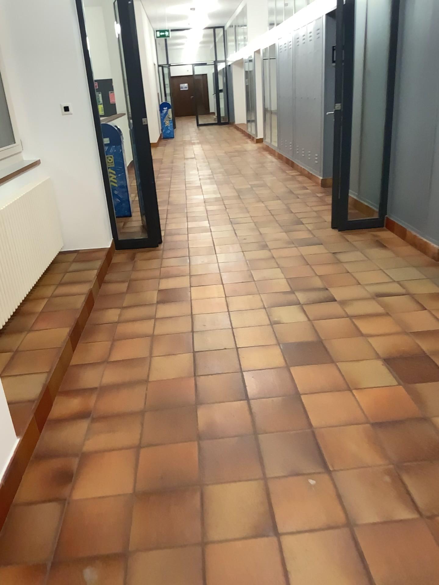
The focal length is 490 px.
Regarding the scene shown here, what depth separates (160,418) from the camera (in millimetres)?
2229

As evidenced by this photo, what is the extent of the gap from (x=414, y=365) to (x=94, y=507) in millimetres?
1653

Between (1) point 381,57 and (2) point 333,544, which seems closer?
(2) point 333,544

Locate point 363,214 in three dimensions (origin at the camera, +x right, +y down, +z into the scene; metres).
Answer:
(1.48, -0.73, 4.99)

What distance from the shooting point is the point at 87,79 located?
392cm

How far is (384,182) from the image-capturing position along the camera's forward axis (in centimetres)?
466

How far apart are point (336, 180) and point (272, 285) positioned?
1685 millimetres

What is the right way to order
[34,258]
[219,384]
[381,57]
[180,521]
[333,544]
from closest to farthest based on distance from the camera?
1. [333,544]
2. [180,521]
3. [219,384]
4. [34,258]
5. [381,57]

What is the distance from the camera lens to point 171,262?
165 inches

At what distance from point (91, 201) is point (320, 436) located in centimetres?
302

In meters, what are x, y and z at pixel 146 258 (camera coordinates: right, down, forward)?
(-0.64, -0.25, 4.34)

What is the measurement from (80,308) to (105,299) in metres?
0.33

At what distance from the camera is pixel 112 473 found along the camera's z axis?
6.30ft

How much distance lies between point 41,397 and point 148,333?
34.7 inches

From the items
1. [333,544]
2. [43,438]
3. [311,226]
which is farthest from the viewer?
[311,226]

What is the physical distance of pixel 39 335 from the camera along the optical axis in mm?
2850

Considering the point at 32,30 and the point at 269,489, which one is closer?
the point at 269,489

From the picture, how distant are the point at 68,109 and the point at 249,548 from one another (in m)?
3.56

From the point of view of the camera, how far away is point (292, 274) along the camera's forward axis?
3752 mm

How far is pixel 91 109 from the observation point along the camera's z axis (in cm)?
404

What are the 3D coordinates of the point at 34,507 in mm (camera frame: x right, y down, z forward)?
(-673, 809, 1784)

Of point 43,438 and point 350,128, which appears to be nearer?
point 43,438

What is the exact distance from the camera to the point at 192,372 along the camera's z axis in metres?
2.57
